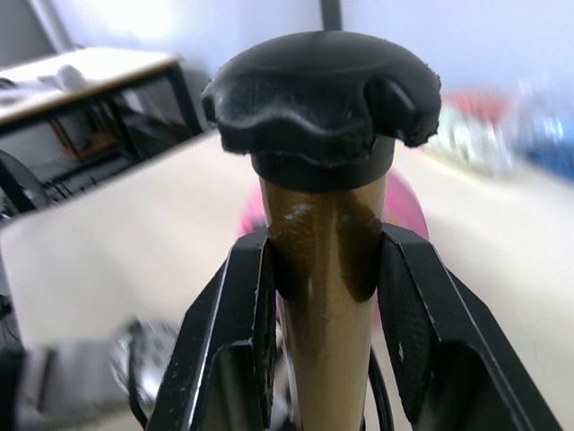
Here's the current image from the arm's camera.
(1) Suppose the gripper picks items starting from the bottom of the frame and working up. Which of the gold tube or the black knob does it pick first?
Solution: the gold tube
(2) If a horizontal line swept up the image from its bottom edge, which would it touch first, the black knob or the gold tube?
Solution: the gold tube
